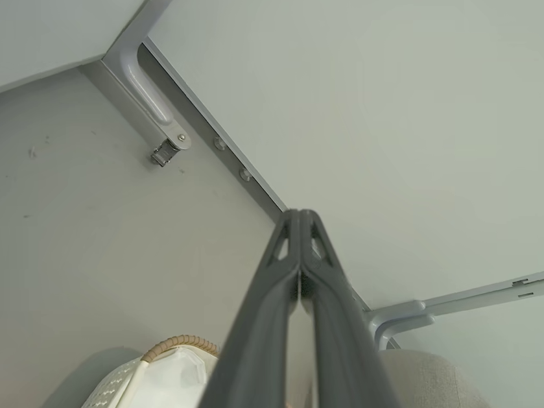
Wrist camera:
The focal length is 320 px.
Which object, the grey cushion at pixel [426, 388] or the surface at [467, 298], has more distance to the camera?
I'd go with the surface at [467, 298].
